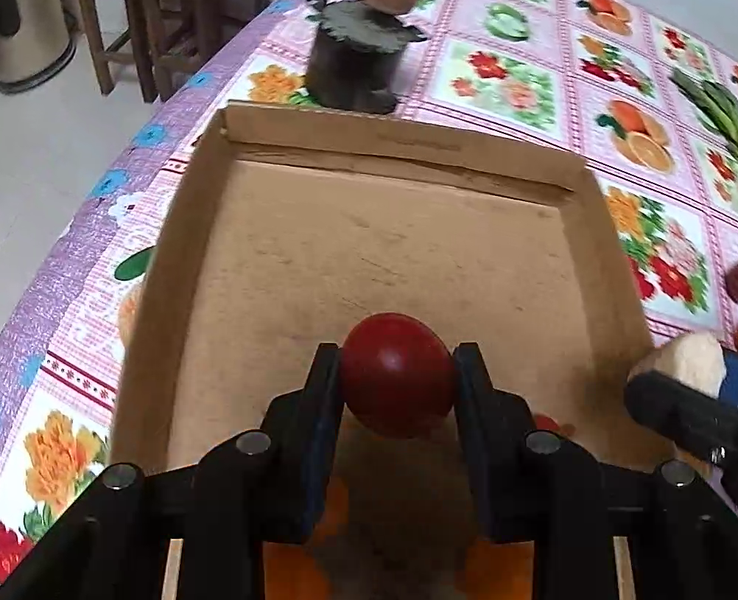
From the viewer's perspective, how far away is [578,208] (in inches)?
9.30

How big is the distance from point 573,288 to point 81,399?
0.802 feet

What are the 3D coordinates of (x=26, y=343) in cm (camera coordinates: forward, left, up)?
(16.8, 16.0, -2.6)

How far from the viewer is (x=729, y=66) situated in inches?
16.52

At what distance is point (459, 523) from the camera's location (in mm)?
162

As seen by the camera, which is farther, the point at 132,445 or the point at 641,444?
the point at 641,444

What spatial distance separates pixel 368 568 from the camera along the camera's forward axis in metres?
0.149

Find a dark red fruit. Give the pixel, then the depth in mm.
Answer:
[399,374], 105 mm

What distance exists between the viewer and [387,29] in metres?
0.236

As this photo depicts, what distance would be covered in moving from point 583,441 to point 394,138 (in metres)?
0.174

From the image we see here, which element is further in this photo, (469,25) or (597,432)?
(469,25)

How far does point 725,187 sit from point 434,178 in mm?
288

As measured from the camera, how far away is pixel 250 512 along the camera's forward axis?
68 millimetres

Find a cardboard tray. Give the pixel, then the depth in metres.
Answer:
(272, 229), 0.213 metres

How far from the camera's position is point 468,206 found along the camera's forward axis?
0.240m

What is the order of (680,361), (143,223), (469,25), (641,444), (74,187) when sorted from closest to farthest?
(680,361) < (641,444) < (143,223) < (469,25) < (74,187)

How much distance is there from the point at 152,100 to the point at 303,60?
50.77 inches

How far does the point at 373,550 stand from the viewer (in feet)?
0.502

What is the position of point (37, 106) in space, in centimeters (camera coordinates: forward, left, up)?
(121.5, 122.6, 64.4)
